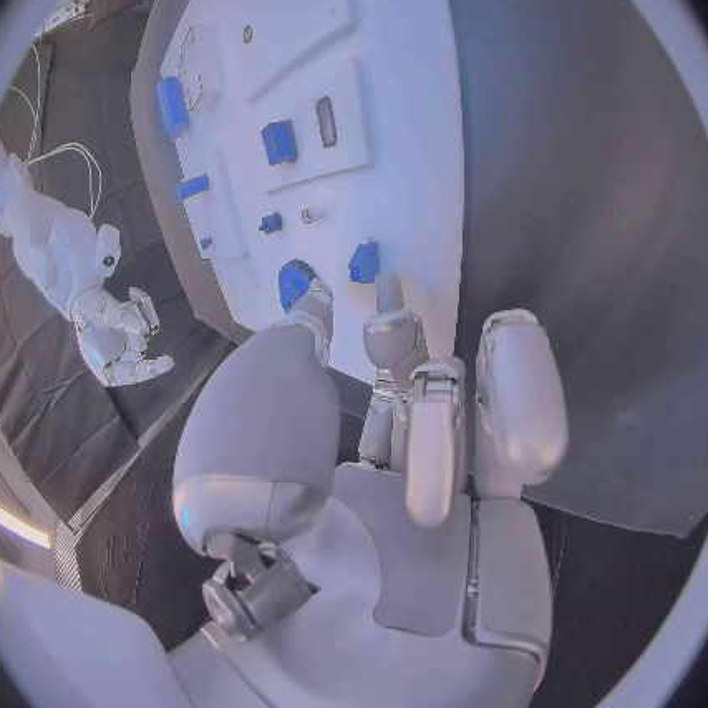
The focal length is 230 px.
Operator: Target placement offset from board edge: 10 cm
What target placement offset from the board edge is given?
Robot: 10 cm
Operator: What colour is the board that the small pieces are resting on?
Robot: White
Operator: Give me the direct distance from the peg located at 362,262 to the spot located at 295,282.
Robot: Around 0.084 metres
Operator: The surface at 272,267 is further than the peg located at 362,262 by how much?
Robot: Around 0.094 metres
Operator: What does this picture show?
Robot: A robot hand with jointed fingers reaches toward a white board holding several blue pieces, while another robot hand is visible to the left.
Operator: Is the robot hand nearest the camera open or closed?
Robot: It is partly open, with its fingers bent and not fully closed.
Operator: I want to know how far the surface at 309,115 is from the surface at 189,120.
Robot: Around 0.216 metres
